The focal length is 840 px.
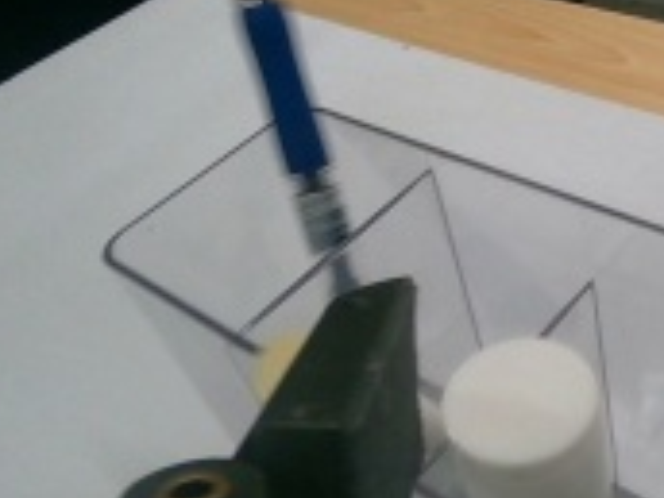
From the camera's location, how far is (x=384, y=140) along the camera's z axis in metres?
0.192

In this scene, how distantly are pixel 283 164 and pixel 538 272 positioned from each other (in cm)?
6.6

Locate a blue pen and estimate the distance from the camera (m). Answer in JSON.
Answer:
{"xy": [287, 98], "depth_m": 0.199}

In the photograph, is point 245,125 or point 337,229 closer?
point 337,229

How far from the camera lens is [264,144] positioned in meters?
0.205

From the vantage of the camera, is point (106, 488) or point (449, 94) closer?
point (106, 488)

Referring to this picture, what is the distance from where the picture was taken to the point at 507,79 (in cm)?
38.6

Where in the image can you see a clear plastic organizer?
(191,249)

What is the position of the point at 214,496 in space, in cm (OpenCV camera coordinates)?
(-0.9, 2.0, 7.0)

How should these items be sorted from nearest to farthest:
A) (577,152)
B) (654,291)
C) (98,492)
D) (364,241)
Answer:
(654,291) < (364,241) < (98,492) < (577,152)

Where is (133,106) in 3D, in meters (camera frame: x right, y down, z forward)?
(-0.097, -0.072, 0.465)

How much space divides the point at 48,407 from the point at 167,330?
0.464 ft

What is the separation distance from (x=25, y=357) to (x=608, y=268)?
0.245m

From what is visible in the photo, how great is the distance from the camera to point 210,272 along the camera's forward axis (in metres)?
0.204

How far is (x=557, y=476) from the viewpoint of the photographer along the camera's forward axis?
124mm

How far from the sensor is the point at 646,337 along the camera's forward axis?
0.534 feet

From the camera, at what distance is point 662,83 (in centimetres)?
38.5

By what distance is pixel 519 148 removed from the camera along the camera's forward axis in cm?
34.4

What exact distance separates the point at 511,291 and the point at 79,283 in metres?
0.220

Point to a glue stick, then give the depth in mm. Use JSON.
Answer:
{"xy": [534, 430], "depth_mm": 124}
